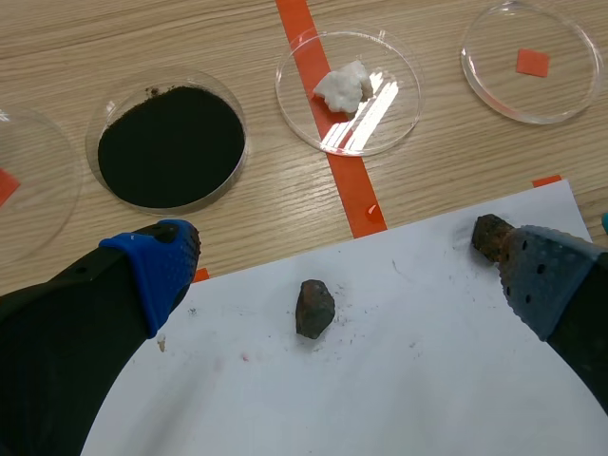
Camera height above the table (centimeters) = 20.2
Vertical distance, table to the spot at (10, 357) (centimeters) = 14.1
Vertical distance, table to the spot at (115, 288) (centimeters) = 12.0
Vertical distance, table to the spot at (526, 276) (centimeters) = 10.4
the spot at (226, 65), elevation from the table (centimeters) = 0.0
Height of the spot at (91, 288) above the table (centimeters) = 12.7
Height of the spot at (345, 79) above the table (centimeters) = 1.5
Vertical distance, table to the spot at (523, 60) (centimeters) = 0.0
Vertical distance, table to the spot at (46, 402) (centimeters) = 13.2
